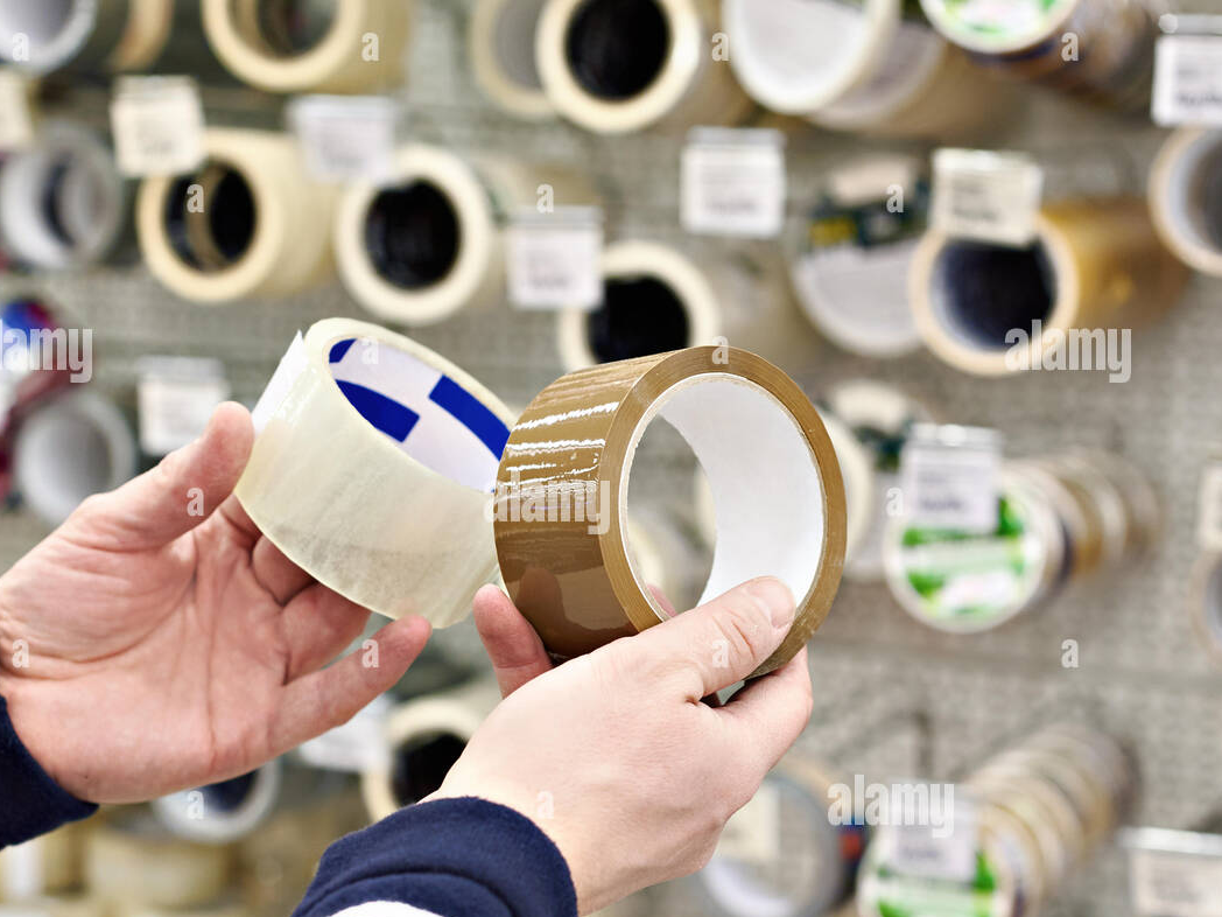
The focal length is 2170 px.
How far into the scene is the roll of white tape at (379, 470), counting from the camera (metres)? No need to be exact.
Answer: 0.65 m
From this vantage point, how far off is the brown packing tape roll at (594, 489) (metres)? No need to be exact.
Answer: 0.61 m
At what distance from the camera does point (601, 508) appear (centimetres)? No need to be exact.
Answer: 61 cm
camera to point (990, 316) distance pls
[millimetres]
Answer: 930 mm
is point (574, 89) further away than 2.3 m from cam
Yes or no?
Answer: no
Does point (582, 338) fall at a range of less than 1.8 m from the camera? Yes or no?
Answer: yes
